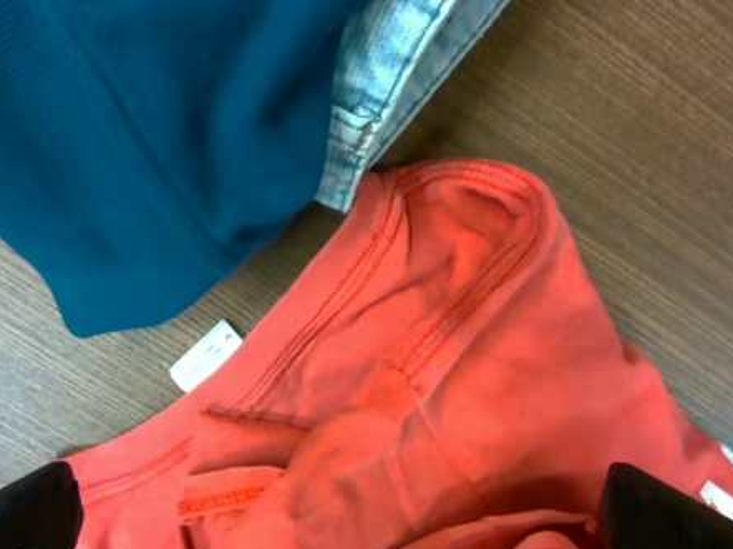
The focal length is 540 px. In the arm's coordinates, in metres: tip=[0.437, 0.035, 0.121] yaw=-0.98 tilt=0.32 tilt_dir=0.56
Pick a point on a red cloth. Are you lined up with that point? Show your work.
Red cloth: at (378, 463)
Spot straight below the gripper: (338, 343)
Offset right in the picture ~ 0.017 m
Offset up in the picture ~ -0.049 m
Picture right, in the arm's axes = (cos(yaw), sin(yaw)) = (cos(-0.98), sin(-0.98)) = (0.557, -0.830)
Picture up, in the arm's axes = (-sin(yaw), cos(yaw)) = (0.830, 0.557)
Move = offset right * picture right + offset up * picture up = 0.017 * (0.557, -0.830) + (-0.049) * (0.830, 0.557) = (-0.031, -0.041) m
Goal = tip + move = (0.437, 0.035) + (-0.031, -0.041) = (0.406, -0.006) m
Distance to move = sqrt((-0.031)**2 + (-0.041)**2) = 0.051 m
Lined up (within 0.02 m)? 0.051 >= 0.02, so no
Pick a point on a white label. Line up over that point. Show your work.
White label: at (219, 342)
Spot straight below the gripper: (338, 343)
Offset right in the picture ~ -0.050 m
Offset up in the picture ~ -0.003 m
Picture right, in the arm's axes = (cos(yaw), sin(yaw)) = (cos(-0.98), sin(-0.98)) = (0.557, -0.830)
Picture up, in the arm's axes = (-sin(yaw), cos(yaw)) = (0.830, 0.557)
Move = offset right * picture right + offset up * picture up = -0.050 * (0.557, -0.830) + (-0.003) * (0.830, 0.557) = (-0.030, 0.040) m
Goal = tip + move = (0.437, 0.035) + (-0.030, 0.040) = (0.407, 0.075) m
Distance to move = sqrt((-0.030)**2 + 0.040**2) = 0.050 m
Lined up already (within 0.02 m)? 0.050 >= 0.02, so no
